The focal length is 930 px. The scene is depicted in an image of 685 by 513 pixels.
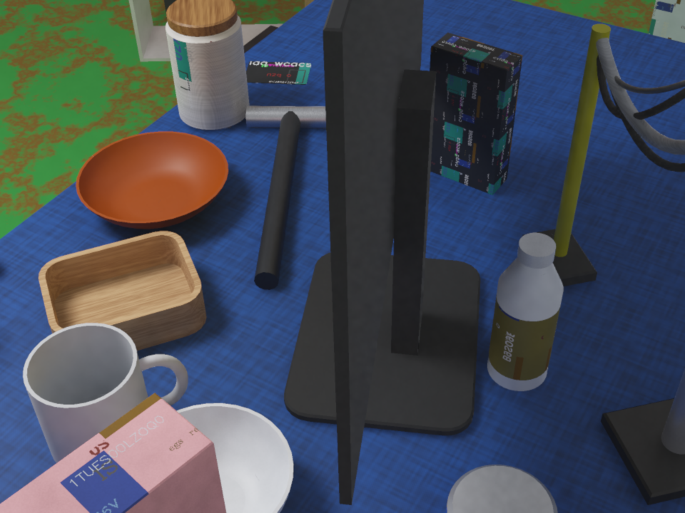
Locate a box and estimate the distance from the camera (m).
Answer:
[473, 111], 1.000 m

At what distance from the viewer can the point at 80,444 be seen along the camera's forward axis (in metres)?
0.751

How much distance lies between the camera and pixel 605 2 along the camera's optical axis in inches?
124.01

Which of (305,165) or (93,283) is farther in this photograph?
(305,165)

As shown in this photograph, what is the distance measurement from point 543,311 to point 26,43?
263.8cm

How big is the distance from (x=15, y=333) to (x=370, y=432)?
36.6cm

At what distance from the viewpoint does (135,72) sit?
2.867 metres

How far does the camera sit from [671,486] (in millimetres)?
748

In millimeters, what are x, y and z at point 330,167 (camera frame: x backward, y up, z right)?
(-418, 40, -5)

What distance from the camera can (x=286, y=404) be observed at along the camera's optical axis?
826 mm

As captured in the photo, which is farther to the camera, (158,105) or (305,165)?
(158,105)

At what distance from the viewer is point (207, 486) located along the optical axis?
0.469 metres

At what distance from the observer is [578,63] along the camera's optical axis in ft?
4.146

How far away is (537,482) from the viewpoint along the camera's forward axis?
73.0cm

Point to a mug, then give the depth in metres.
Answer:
[88, 377], 0.825 metres

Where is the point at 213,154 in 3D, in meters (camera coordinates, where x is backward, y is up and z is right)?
(-1.068, 0.118, -0.148)

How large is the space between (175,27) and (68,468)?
730 mm

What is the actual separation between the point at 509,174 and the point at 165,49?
208.7 centimetres

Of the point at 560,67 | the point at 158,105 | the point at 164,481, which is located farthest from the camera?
the point at 158,105
